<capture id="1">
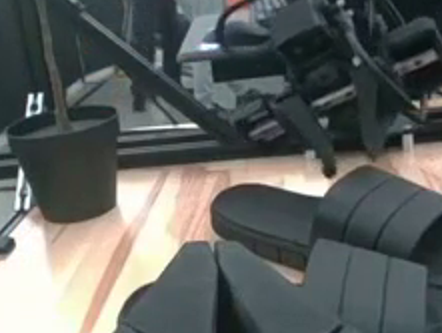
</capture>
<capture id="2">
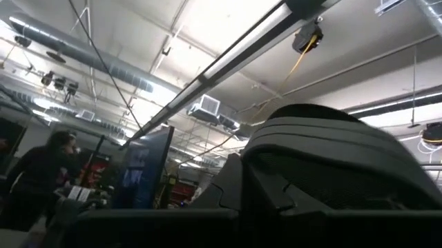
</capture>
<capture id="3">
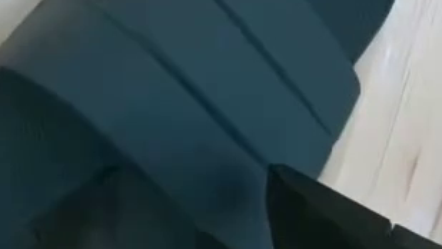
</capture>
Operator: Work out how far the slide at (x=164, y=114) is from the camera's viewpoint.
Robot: ~108 millimetres
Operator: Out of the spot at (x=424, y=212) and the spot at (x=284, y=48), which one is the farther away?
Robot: the spot at (x=424, y=212)
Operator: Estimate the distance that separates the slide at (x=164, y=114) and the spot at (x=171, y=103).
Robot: ~3 millimetres
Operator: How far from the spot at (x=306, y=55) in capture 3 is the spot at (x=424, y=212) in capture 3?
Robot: ~143 millimetres
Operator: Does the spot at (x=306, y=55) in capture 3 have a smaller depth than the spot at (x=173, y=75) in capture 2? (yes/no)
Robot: yes
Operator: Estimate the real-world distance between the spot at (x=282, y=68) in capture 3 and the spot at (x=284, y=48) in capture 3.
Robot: ~5 millimetres
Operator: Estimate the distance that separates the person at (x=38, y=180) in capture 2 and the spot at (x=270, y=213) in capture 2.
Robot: ~3528 millimetres
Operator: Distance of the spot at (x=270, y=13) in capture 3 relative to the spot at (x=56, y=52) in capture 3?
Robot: ~56 millimetres
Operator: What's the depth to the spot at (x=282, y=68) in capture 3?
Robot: ~125 millimetres
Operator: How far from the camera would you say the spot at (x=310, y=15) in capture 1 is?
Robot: ~538 millimetres
